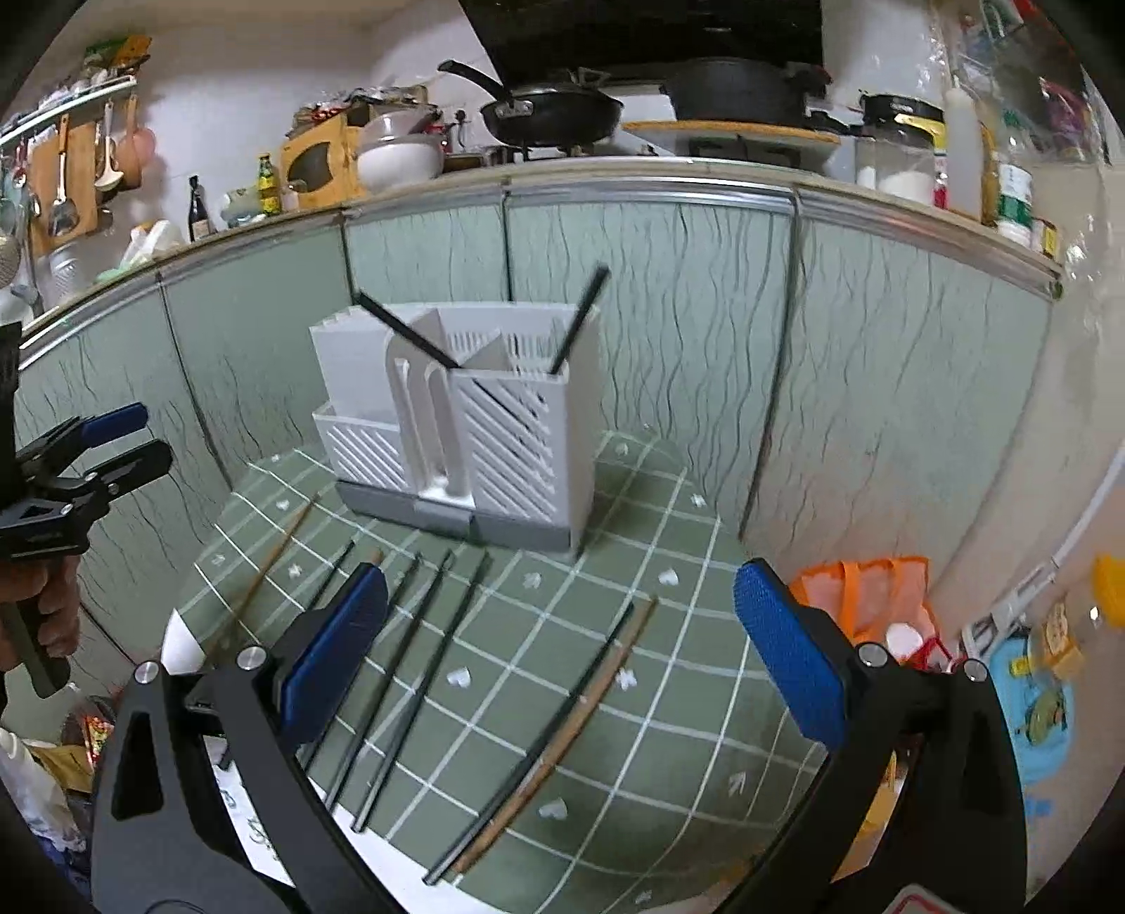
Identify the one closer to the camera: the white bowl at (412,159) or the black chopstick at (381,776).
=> The black chopstick.
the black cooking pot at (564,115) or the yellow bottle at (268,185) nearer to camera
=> The black cooking pot.
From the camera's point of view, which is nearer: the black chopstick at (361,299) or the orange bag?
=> The black chopstick.
